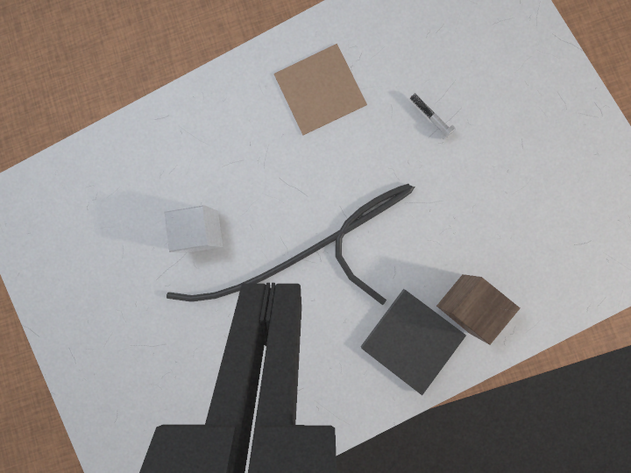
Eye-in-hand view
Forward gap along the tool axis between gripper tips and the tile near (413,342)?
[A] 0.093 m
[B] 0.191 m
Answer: [A] 0.093 m
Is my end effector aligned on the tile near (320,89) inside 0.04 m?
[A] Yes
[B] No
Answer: [A] Yes
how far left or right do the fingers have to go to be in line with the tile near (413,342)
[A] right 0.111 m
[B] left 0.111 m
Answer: [A] right 0.111 m
